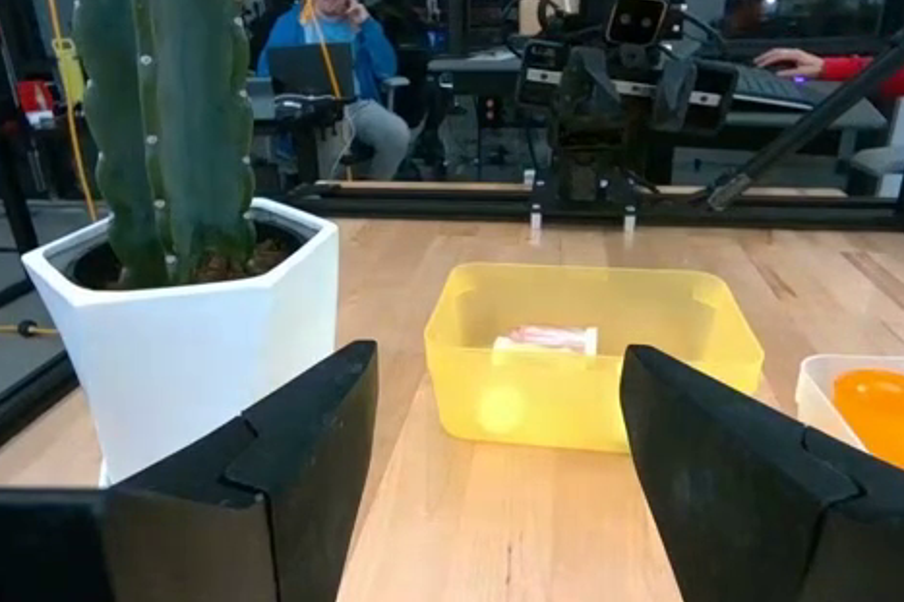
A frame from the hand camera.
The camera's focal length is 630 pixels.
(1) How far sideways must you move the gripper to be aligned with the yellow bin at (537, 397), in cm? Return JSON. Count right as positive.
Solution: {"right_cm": 4.1}
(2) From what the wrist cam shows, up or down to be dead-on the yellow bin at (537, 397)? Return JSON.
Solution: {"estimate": "down"}
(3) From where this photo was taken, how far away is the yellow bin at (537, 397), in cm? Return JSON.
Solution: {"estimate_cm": 35.7}
